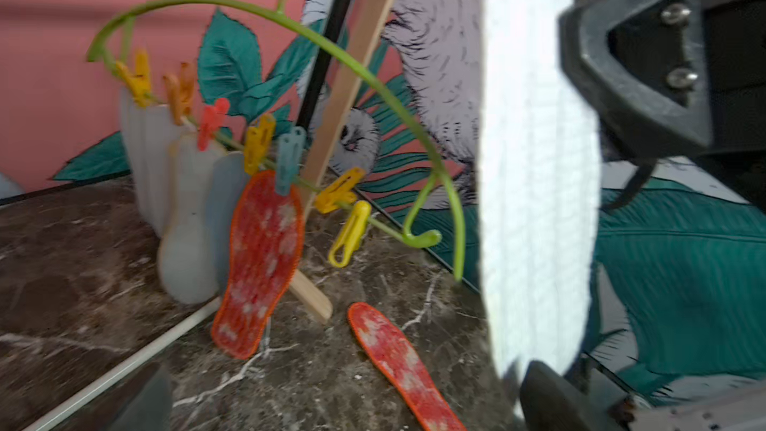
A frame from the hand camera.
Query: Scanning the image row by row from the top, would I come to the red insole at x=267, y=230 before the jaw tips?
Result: Yes.
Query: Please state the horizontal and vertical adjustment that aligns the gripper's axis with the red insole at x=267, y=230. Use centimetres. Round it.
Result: The gripper should go 7 cm to the left and 11 cm down.
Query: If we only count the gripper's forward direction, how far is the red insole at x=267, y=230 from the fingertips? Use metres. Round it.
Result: About 0.22 m along the axis.
